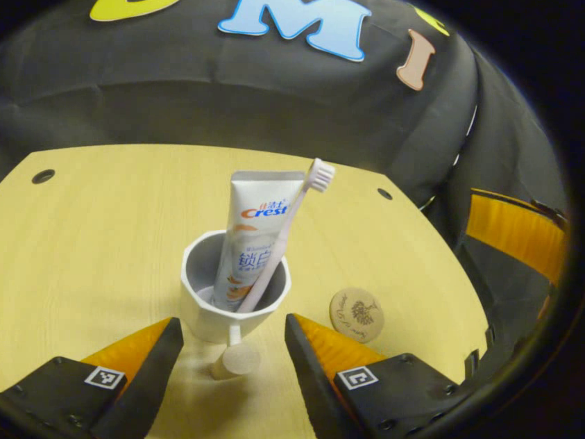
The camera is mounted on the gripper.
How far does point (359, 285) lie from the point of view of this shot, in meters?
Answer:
0.347
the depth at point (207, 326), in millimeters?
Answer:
149
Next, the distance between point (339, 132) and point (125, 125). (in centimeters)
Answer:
62.2
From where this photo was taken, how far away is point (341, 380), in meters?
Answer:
0.064
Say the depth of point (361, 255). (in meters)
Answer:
0.410
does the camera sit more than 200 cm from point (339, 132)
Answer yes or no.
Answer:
no
